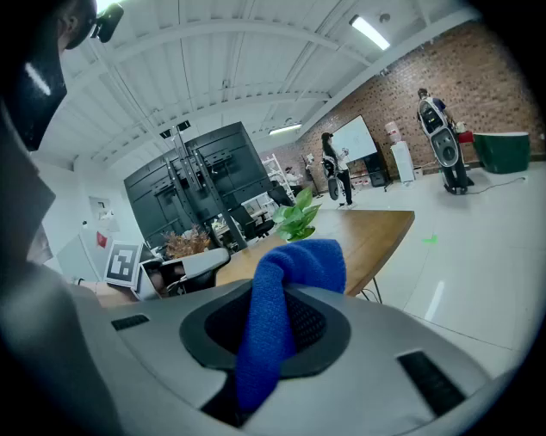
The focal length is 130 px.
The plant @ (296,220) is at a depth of 36.1 cm.
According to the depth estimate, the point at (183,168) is 79.4 cm from the camera.
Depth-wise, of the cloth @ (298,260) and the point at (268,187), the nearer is the cloth @ (298,260).
